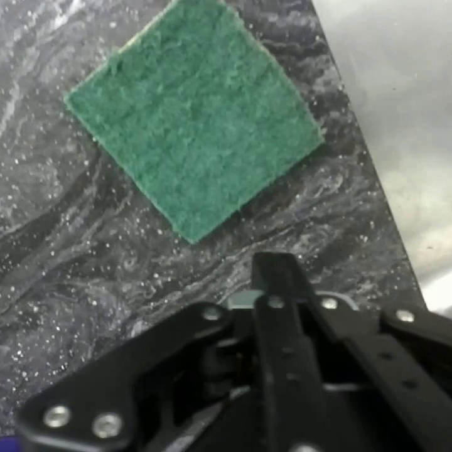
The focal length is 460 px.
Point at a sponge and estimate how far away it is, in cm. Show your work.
Position in the image: (196, 119)
Edge pixels: (133, 38), (262, 189)
Size in the image = √((262 - 133)² + (189 - 38)²) = 199 px
True size ≈ 8.0 cm
Distance = focal length × true size / size in the image = 460 × 8.0 / 199 = 18.5 cm
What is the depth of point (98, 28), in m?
0.18
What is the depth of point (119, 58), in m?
0.17
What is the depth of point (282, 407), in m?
0.08
